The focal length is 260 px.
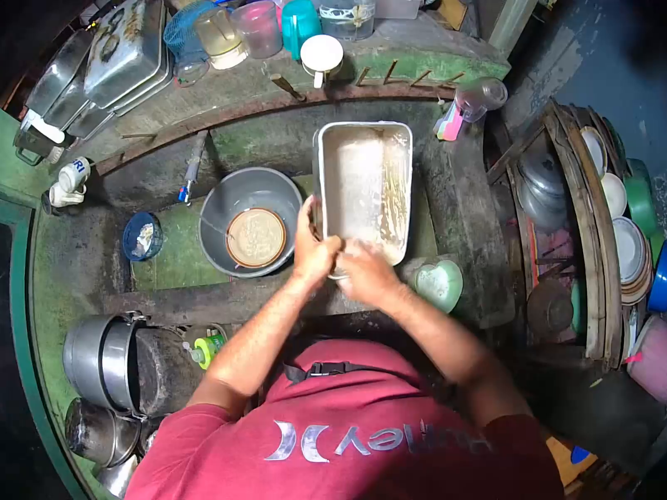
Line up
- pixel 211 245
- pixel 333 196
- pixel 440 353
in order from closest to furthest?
pixel 440 353 < pixel 333 196 < pixel 211 245

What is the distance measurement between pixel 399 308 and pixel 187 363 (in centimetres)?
67.0

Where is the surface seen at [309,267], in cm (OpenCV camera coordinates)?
(-3.8, 2.7, 40.0)

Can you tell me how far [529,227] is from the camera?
0.98 meters

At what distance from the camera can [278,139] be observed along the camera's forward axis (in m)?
0.74

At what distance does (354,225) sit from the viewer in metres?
0.54

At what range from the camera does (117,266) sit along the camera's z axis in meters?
0.88

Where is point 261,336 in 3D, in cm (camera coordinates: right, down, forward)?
(-11.0, 13.1, 36.4)

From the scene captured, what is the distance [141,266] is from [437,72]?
4.554ft

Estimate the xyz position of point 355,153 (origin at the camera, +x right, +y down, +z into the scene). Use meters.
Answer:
(0.042, -0.184, 0.464)

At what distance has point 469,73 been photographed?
46.8 centimetres

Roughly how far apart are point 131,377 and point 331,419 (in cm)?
69.2

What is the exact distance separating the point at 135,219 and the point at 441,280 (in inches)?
54.57

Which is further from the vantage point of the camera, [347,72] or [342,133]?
[347,72]

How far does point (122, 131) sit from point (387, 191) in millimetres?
736

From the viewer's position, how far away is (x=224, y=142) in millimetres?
687

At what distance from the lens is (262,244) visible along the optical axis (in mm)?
884

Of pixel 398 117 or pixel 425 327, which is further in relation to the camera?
pixel 398 117

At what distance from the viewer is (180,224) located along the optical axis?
1.02m

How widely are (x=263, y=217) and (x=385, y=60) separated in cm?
65.6

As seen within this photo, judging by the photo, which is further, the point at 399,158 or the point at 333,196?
the point at 333,196

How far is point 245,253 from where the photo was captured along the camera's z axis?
2.844ft

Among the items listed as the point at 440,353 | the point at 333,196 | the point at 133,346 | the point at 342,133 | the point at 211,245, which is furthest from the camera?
the point at 211,245
